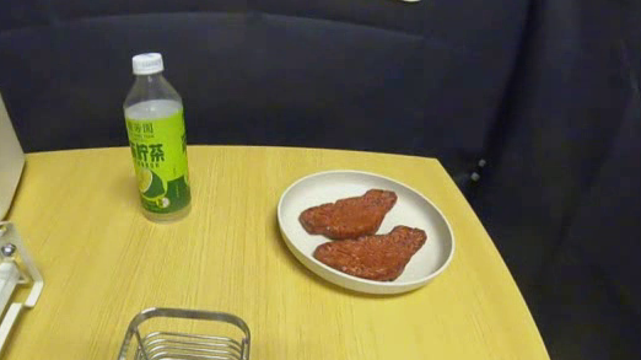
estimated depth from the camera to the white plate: 40.0cm
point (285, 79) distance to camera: 64.7cm
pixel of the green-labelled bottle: (157, 140)
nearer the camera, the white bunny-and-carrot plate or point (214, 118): Not visible
